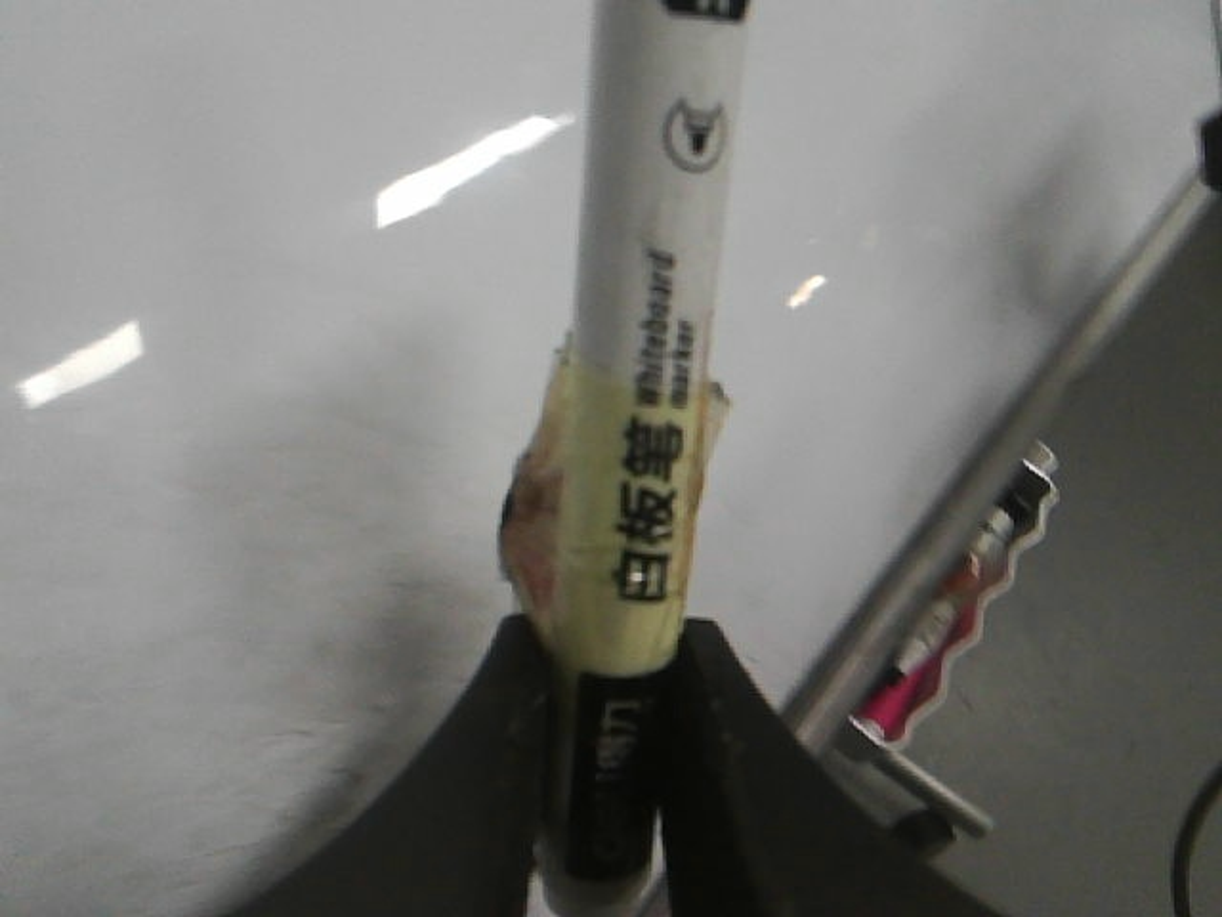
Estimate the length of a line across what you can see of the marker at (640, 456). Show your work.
Actual size: about 1.5 cm
Opposite edges: (557, 449), (704, 462)
Size in the image = sqrt((704 - 557)^2 + (462 - 449)^2) = 148 px
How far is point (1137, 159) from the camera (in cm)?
37.1
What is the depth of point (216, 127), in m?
0.132
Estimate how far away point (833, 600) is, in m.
0.242
